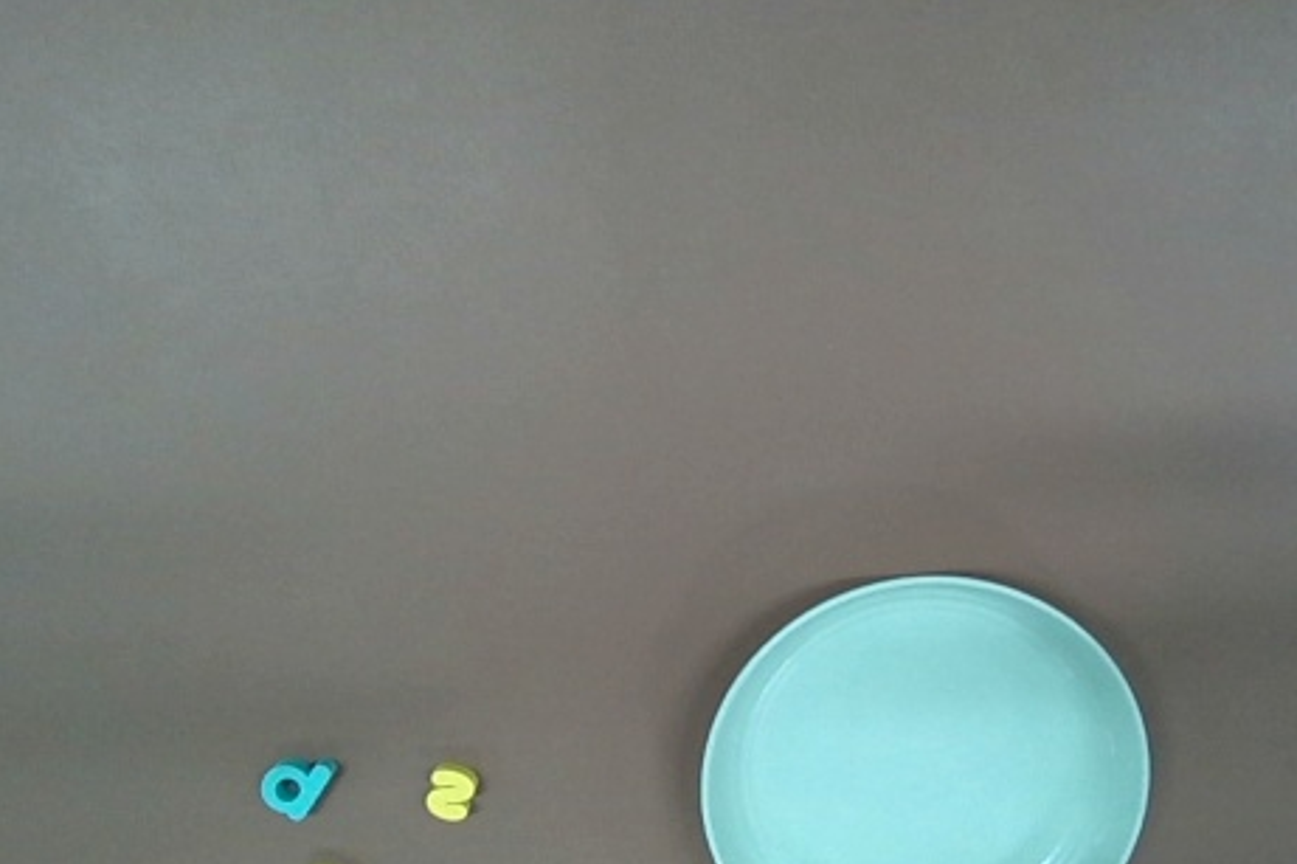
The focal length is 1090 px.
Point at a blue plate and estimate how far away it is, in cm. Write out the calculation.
Pixel: (927, 758)
Edges: (704, 782), (1146, 782)
Apparent span = 1146 − 704 = 442 px
Physical span ≈ 19.6 cm
Distance = focal length × physical span ÷ apparent span = 1090 × 19.6 ÷ 442 = 48.3 cm
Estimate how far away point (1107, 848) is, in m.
0.494
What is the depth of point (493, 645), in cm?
48.1
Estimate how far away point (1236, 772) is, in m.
0.508
